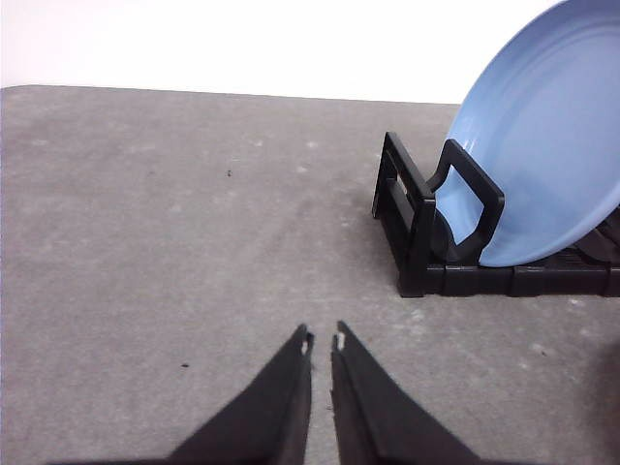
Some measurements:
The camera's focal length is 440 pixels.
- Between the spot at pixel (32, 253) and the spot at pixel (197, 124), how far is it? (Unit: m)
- 0.300 metres
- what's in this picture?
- a light blue plate stands tilted in a black rack on a greyish brown surface, with dark gripper fingers poking in at the bottom.
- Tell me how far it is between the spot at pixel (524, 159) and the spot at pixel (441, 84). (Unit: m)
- 0.415 metres
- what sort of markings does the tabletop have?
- faint mottling and a few small dark specks
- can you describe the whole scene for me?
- the view looks across a mostly empty, greyish brown surface with a bright white background behind it. on the right, a black rack holds a light blue plate at a slant. two dark gripper fingers show at the bottom, and something dark and blurry is at the lower right edge.
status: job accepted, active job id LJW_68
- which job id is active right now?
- LJW_68
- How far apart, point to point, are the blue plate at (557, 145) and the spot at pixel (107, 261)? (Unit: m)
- 0.337 metres
